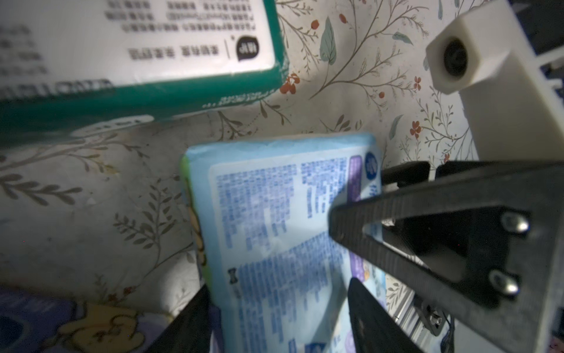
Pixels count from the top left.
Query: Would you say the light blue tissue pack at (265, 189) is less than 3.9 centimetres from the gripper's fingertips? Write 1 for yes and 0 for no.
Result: 0
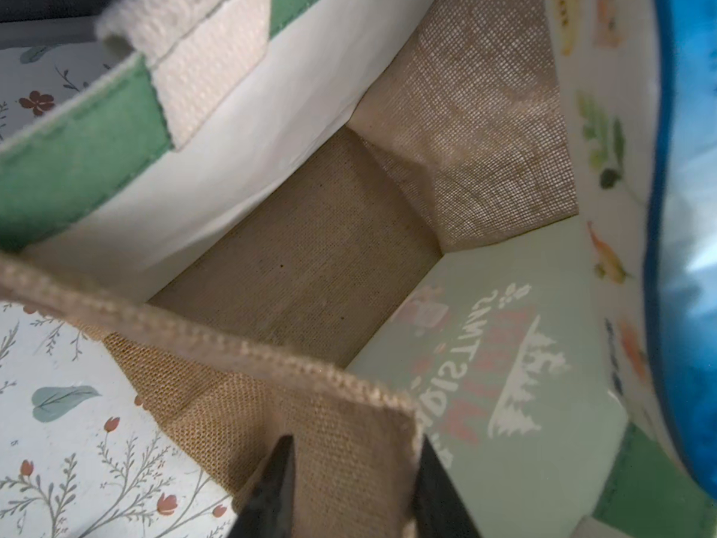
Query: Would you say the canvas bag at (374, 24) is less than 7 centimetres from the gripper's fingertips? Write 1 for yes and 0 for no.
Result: 0
